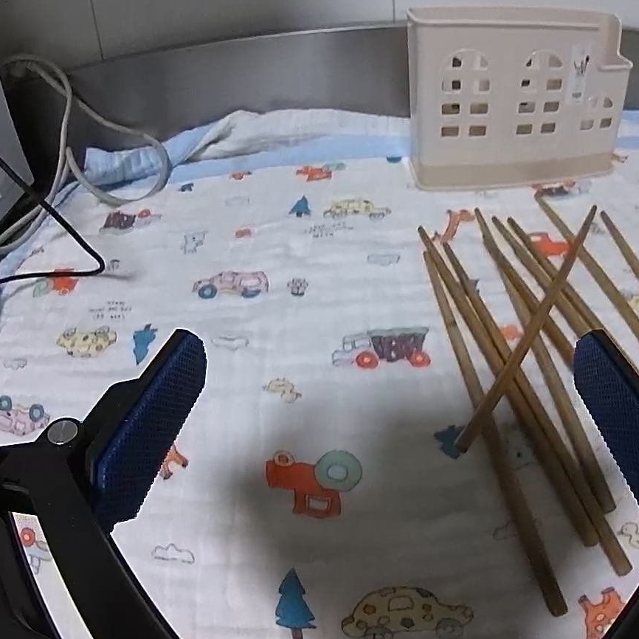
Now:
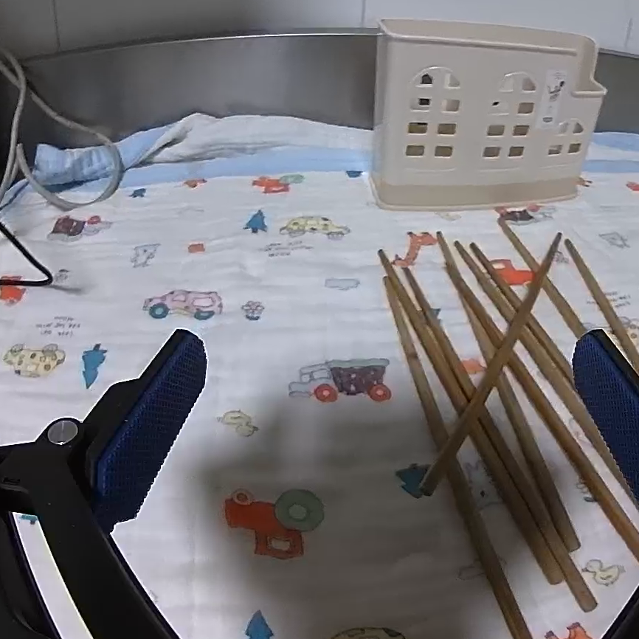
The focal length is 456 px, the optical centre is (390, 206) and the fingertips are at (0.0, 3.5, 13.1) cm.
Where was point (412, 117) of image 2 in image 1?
[445, 99]
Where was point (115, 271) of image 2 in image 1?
[165, 257]
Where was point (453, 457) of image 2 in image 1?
[489, 418]
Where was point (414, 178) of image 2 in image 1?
[450, 158]
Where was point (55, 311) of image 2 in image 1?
[107, 297]
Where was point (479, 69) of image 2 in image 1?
[506, 49]
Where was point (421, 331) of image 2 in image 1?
[460, 301]
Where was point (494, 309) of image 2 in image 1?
[531, 278]
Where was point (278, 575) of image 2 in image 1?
[315, 533]
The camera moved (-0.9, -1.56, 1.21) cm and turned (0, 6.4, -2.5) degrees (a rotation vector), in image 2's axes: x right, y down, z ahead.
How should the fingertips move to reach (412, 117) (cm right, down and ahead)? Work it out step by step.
In image 1: (445, 99)
Lens distortion: too large to triangulate
Depth ≈ 32.7 cm
Right of the camera = (x - centre x) * depth / focal length = (412 - 390) * 32.7 / 456 = 1.6 cm
Down from the camera = (y - centre y) * depth / focal length = (117 - 206) * 32.7 / 456 = -6.4 cm
Offset = (right, down, depth) - fingertips = (1.6, -6.4, 32.7) - (0.0, 3.5, 13.1) = (1.6, -9.9, 19.6) cm
Between the fingers? no
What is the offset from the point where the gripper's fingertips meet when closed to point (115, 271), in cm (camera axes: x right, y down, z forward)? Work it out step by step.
In image 1: (165, 257)
Lens distortion: too large to triangulate
Depth ≈ 27.7 cm
Right of the camera ≈ -19.4 cm
Down from the camera ≈ 4.6 cm
Offset = (right, down, depth) - fingertips = (-19.4, 4.6, 27.7) - (0.0, 3.5, 13.1) = (-19.4, 1.1, 14.6) cm
Between the fingers? no
